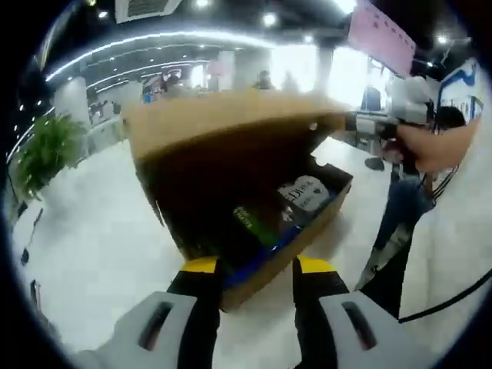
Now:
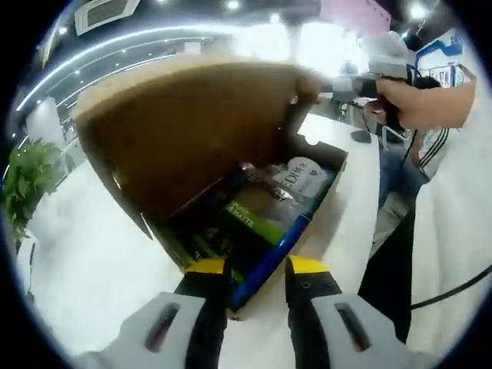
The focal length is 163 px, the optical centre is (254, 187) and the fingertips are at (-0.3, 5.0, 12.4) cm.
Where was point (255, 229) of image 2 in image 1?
[253, 231]
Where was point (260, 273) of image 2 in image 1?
[250, 267]
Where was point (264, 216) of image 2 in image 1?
[264, 222]
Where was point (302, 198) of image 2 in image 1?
[301, 211]
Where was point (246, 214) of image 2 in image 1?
[247, 217]
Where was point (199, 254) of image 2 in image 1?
[200, 246]
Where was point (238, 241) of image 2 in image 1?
[237, 239]
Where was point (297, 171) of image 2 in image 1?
[302, 187]
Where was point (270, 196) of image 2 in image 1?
[272, 206]
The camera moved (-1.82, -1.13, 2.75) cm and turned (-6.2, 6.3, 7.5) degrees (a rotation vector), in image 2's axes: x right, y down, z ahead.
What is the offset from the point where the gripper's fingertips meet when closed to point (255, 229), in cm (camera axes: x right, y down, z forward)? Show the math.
Same point in image 1: (253, 231)
Lens distortion: small
With the camera's turn undone = (253, 231) rotated by (6.2, -6.3, -7.5) degrees = (240, 214)
Disparity in x = 240 - 255 = -15 px
Pixels from centre = 240 - 254 = -14 px
Depth = (focal length × move right - pixels from centre × move ahead) / disparity = (163 × (-1.82) - (-14) × 2.75) / (-15) = (-296.66 - (-38.5)) / (-15) = -258.16 / (-15) = 17.2 cm
Right of the camera ≈ 0.1 cm
Down from the camera ≈ 4.6 cm
From the fingertips = (right, down, depth) - fingertips = (0.1, 4.6, 17.2) - (-0.3, 5.0, 12.4) = (0.4, -0.4, 4.8) cm
Between the fingers? no
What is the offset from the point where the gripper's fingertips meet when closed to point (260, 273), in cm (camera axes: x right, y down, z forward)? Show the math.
Same point in image 1: (250, 267)
Lens distortion: small
With the camera's turn undone = (250, 267) rotated by (6.2, -6.3, -7.5) degrees = (242, 248)
Disparity in y = 248 - 273 = -25 px
Pixels from centre = 248 - 187 = 61 px
Depth = (focal length × move down - pixels from centre × move ahead) / disparity = (163 × (-1.13) - 61 × 2.75) / (-25) = (-184.19 - 167.75) / (-25) = -351.94 / (-25) = 14.1 cm
Right of the camera ≈ 0.5 cm
Down from the camera ≈ 8.3 cm
From the fingertips = (right, down, depth) - fingertips = (0.5, 8.3, 14.1) - (-0.3, 5.0, 12.4) = (0.8, 3.3, 1.7) cm
Between the fingers? no
